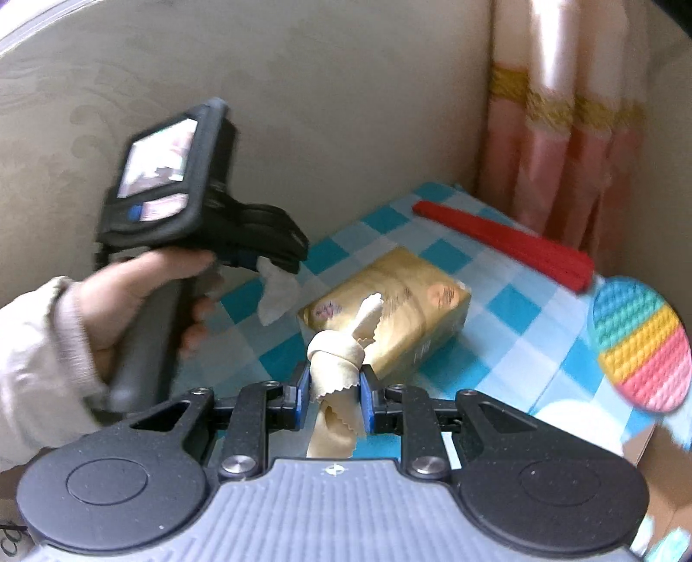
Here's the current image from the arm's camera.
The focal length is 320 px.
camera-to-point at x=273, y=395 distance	0.099 metres
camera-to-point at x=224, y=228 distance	0.177 metres
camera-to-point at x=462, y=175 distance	0.573 metres
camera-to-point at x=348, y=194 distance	0.430 metres
